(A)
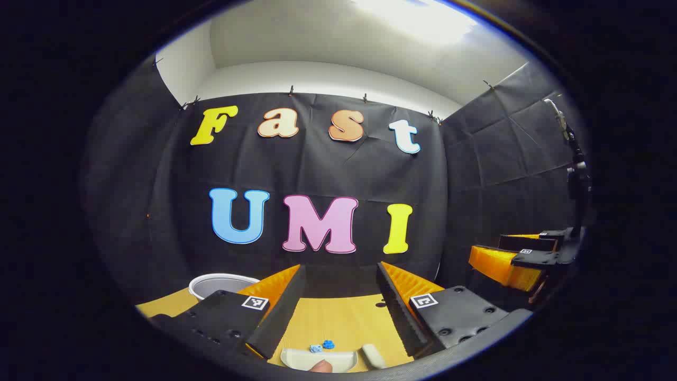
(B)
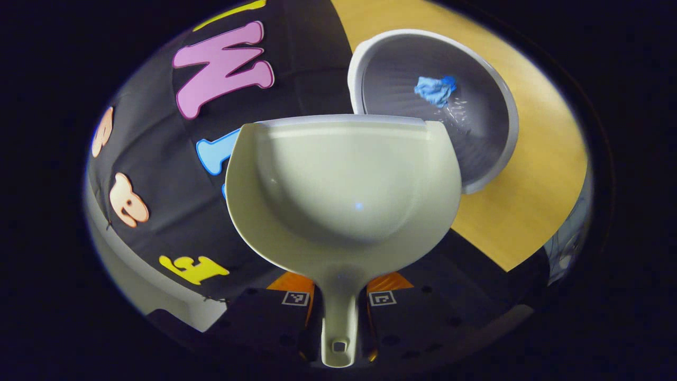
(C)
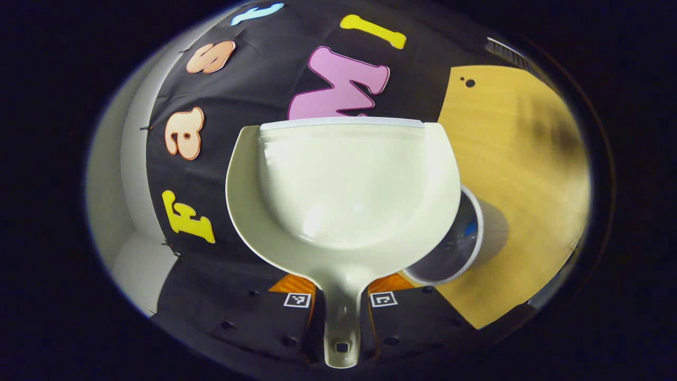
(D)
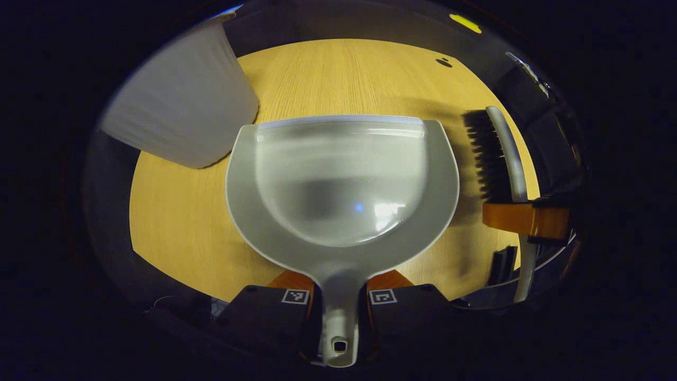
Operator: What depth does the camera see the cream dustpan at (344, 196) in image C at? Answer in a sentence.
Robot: It's roughly 142 mm from the lens.
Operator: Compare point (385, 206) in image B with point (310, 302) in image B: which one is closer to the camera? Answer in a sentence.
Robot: Point (310, 302) in image B is in front.
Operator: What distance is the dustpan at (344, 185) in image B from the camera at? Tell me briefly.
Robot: Looks like 166 mm.
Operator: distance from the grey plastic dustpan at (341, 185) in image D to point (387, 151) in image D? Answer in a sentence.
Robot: I'd say 57 mm.
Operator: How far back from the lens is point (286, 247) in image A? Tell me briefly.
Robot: 626 mm or so.
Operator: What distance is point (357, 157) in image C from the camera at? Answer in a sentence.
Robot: I'd estimate 141 mm.
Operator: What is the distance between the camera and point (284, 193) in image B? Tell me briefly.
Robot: 168 mm from the camera.
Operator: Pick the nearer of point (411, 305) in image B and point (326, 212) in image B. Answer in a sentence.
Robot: It looks like point (411, 305) in image B is nearer.
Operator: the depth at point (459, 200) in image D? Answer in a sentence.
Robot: I'd estimate 156 mm.
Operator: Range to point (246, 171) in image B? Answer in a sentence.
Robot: I'd estimate 152 mm.
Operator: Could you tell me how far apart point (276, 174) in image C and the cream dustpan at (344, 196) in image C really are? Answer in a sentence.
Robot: I get 65 mm.
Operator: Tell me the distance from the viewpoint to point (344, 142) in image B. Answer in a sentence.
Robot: Its depth is about 163 mm.
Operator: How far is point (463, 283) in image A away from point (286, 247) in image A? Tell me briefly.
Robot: Best guess: 903 mm.
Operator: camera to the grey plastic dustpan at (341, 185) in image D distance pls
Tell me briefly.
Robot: 150 mm from the camera.
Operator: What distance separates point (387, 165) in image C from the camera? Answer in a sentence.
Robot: I'd estimate 141 mm.
